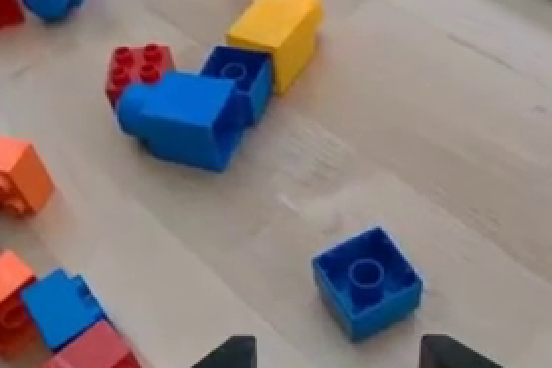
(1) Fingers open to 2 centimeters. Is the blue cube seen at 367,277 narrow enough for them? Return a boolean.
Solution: False
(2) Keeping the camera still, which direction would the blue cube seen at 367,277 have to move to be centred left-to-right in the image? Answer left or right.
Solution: left
